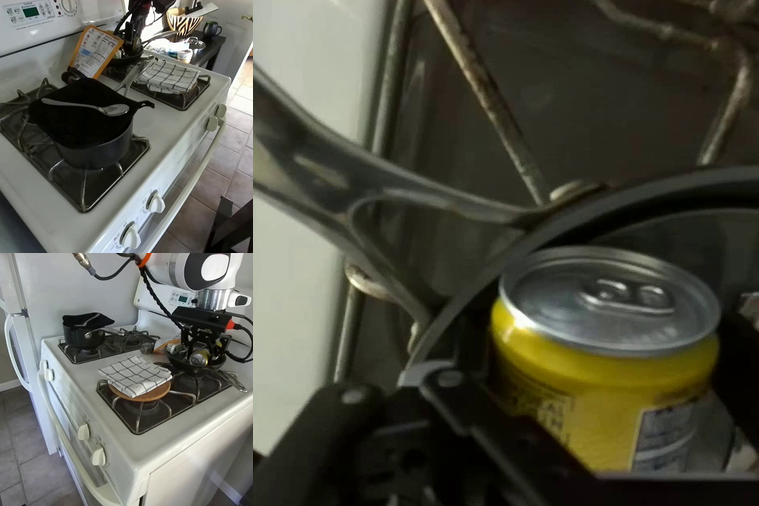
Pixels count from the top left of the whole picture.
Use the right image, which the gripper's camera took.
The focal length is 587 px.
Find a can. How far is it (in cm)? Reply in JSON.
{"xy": [599, 415], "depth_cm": 13.0}
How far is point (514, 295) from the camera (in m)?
0.142
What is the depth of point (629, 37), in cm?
20.3
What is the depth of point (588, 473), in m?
0.087
